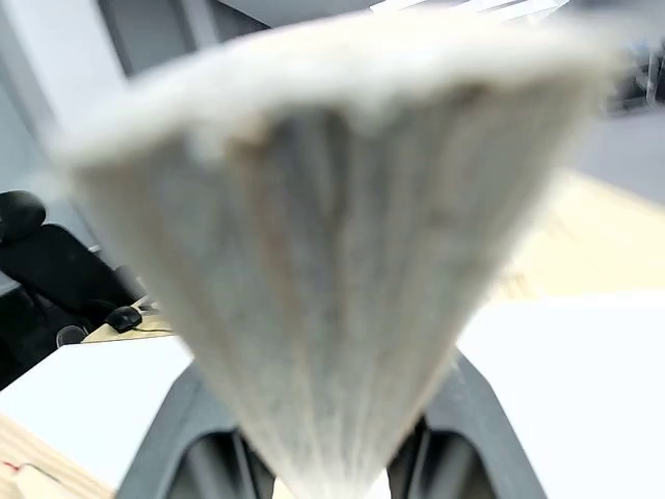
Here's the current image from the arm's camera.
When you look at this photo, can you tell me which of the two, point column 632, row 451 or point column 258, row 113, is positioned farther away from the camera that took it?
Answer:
point column 632, row 451
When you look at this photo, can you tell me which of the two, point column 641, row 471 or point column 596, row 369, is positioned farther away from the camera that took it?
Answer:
point column 596, row 369
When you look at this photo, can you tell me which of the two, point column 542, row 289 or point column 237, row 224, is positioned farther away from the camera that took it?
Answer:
point column 542, row 289
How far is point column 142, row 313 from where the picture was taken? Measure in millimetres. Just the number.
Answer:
748
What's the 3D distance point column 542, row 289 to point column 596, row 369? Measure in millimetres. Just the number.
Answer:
153
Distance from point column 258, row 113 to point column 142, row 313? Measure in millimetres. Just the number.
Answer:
843
